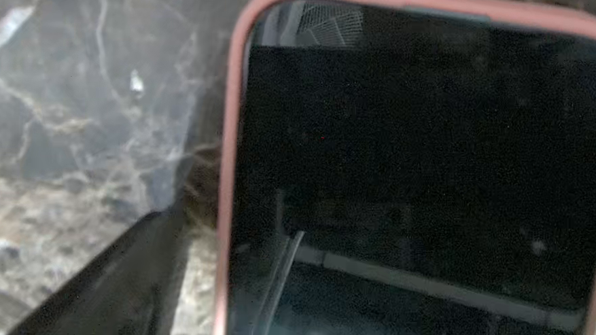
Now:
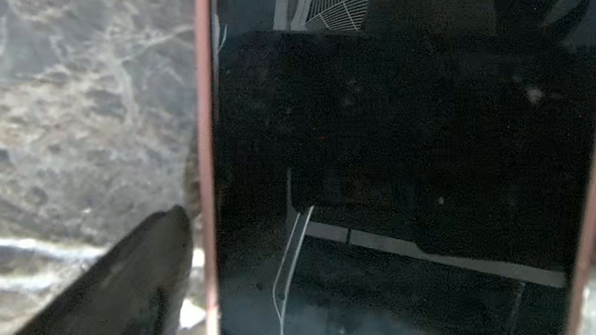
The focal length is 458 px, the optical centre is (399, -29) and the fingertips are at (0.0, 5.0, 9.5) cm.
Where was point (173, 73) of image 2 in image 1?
[190, 188]
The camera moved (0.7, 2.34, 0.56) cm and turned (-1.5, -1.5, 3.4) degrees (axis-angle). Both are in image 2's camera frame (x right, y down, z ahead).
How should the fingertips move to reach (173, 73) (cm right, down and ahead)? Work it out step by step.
Same point in image 1: (190, 188)
Lens distortion: small
With the camera's turn undone = (190, 188) rotated by (1.5, 1.5, -3.4) degrees = (219, 183)
Disparity in y = 183 - 73 = 110 px
Pixels from centre = 183 - (-29) = 212 px
Depth = (focal length × move down - pixels from centre × move ahead) / disparity = (458 × 2.34 - 212 × 0.56) / 110 = (1071.72 - 118.72) / 110 = 953 / 110 = 8.7 cm
Right of the camera = (x - centre x) × depth / focal length = (173 - 399) × 8.7 / 458 = -4.3 cm
Down from the camera = (y - centre y) × depth / focal length = (73 - (-29)) × 8.7 / 458 = 1.9 cm
From the fingertips = (right, down, depth) - fingertips = (-4.3, 1.9, 8.7) - (0.0, 5.0, 9.5) = (-4.3, -3.1, -0.8) cm
Would closing now pinch that exact spot? no
